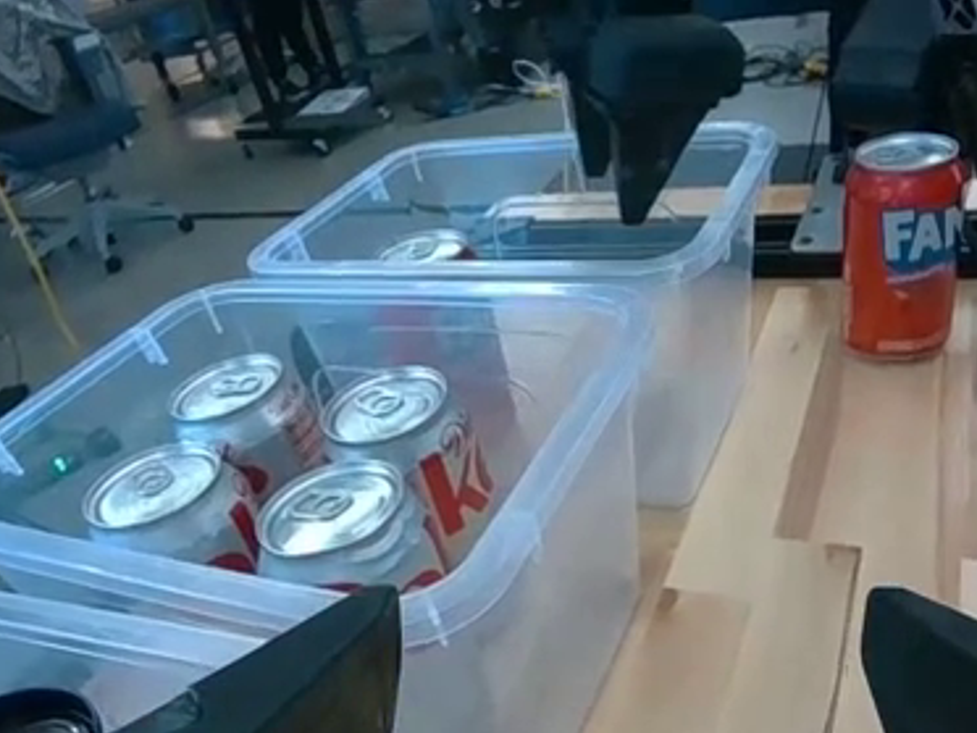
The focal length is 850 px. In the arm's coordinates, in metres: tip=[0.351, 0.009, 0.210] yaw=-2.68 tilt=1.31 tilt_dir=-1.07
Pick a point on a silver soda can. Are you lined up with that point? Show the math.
Silver soda can: at (245, 413)
Where the gripper would land if lowered straight down: below the picture
Gap right in the picture ≈ -0.164 m
Gap up in the picture ≈ 0.245 m
Picture right, in the arm's axes = (cos(yaw), sin(yaw)) = (cos(-2.68), sin(-2.68)) = (-0.895, -0.445)
Picture up, in the arm's axes = (-sin(yaw), cos(yaw)) = (0.445, -0.895)
Move = gap right · picture right + gap up · picture up = -0.164 · (-0.895, -0.445) + 0.245 · (0.445, -0.895) = (0.256, -0.146) m
Target = tip + move = (0.351, 0.009) + (0.256, -0.146) = (0.607, -0.137) m
Length of the move = √(0.256² + (-0.146)²) = 0.295 m
Lined up (within 0.02 m)? 0.295 ≥ 0.02, so no
